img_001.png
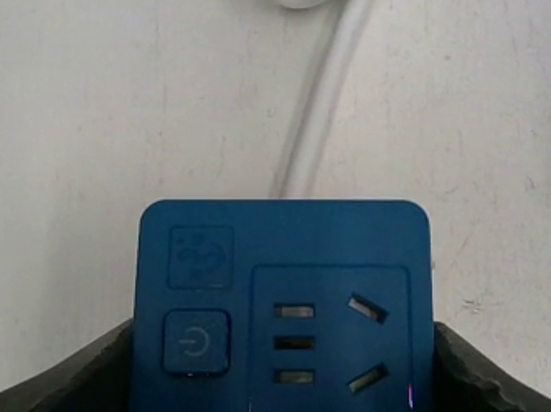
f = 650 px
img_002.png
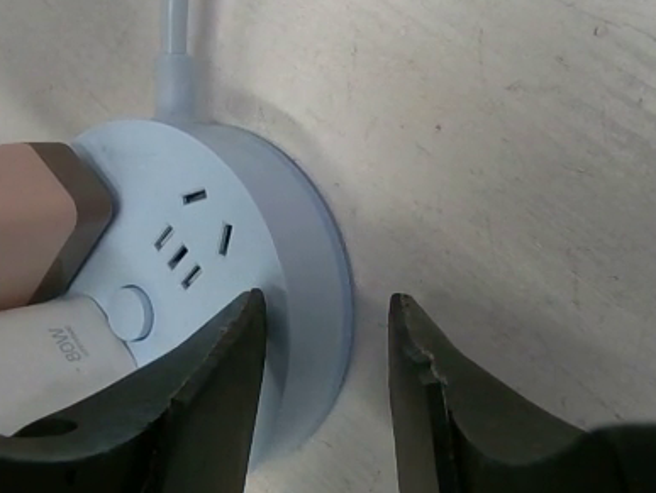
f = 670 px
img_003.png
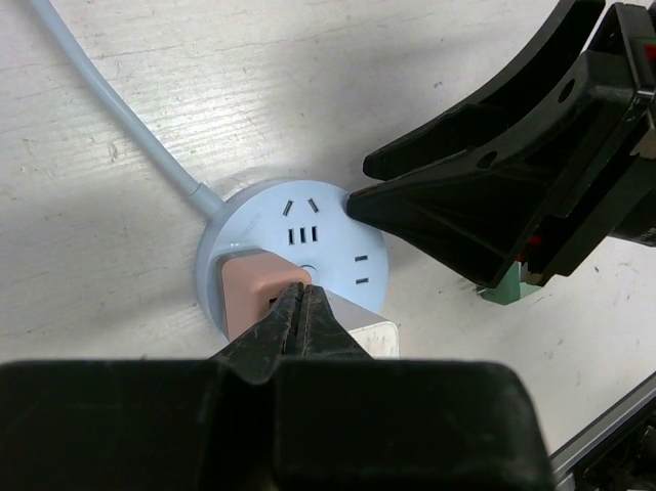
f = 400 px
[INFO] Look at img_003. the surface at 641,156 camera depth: 11.6 cm
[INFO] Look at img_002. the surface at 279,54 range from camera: 17.9 cm
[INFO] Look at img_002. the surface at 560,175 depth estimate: 14.3 cm
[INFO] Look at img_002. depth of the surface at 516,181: 14.8 cm
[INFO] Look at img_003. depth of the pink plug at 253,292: 14.3 cm
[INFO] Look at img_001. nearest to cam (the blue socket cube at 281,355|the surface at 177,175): the blue socket cube at 281,355
